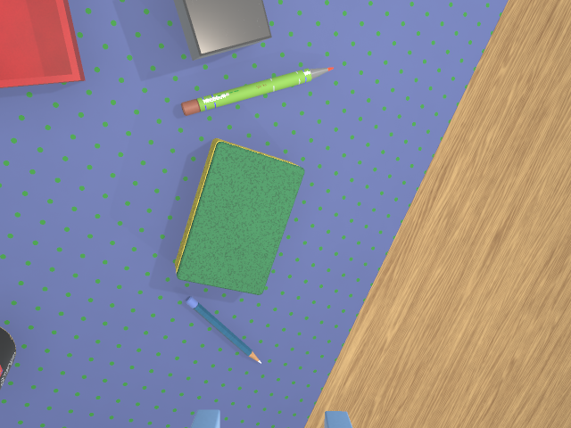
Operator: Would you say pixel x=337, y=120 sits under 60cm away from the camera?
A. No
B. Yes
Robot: B.
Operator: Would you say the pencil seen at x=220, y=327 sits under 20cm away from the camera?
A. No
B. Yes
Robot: A.
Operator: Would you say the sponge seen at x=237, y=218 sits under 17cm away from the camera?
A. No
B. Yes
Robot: A.
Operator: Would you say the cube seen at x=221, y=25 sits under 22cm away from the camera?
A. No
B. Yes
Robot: A.
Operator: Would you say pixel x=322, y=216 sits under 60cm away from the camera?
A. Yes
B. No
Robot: A.
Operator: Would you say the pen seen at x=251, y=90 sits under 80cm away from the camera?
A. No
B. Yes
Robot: B.
